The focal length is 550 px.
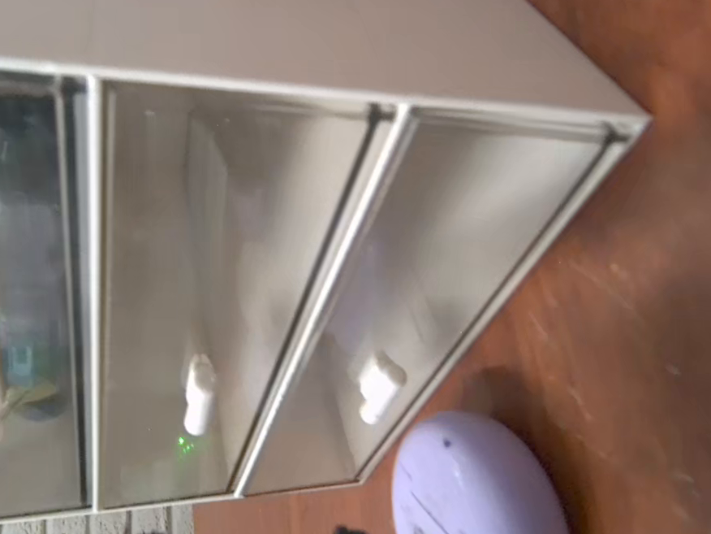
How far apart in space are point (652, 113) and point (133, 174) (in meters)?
0.09

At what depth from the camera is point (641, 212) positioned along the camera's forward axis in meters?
0.11

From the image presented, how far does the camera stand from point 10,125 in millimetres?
71

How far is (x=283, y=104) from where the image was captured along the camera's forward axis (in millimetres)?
80

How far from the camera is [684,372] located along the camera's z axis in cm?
10.0

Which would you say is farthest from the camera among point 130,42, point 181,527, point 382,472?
point 181,527

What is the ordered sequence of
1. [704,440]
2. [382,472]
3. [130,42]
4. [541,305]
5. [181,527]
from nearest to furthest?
[130,42], [704,440], [541,305], [382,472], [181,527]

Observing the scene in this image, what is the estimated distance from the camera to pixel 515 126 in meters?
0.10

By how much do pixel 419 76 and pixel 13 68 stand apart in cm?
6.0

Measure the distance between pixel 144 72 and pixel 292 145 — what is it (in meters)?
0.03

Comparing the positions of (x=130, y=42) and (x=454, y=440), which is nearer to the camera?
(x=130, y=42)

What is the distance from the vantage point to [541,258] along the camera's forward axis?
0.413ft

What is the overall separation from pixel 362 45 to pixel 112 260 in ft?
0.18

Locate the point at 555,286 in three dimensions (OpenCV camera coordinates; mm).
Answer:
(40, 3, 123)

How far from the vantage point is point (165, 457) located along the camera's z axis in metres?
0.14

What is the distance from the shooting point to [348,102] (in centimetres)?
8.2

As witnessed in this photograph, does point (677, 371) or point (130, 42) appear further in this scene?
point (677, 371)

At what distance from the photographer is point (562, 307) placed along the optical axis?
4.77 inches

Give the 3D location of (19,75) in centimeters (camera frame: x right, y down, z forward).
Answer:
(-4.4, -2.4, 6.5)

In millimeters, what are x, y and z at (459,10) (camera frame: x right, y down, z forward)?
(20, -48, 114)

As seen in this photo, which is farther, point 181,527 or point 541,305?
point 181,527

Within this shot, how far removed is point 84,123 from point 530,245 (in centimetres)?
8.9

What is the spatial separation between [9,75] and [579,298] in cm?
10.7
